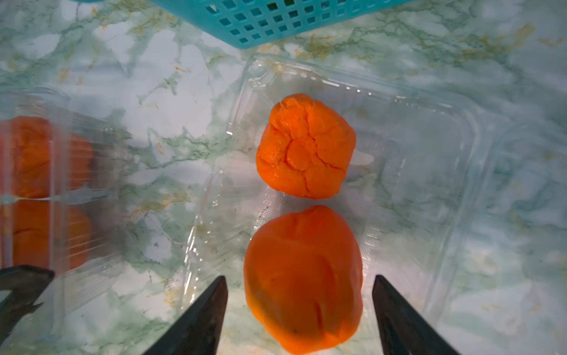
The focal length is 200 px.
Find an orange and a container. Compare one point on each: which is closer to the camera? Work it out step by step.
Orange: at (308, 142), depth ~ 11.8 cm
Container: at (404, 198), depth ~ 15.1 cm
Depths: 11.8 < 15.1
Closer: orange
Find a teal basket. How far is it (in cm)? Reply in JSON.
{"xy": [247, 24], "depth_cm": 13.7}
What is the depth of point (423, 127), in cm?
15.0
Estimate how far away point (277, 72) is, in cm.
17.2
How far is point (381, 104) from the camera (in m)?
0.16
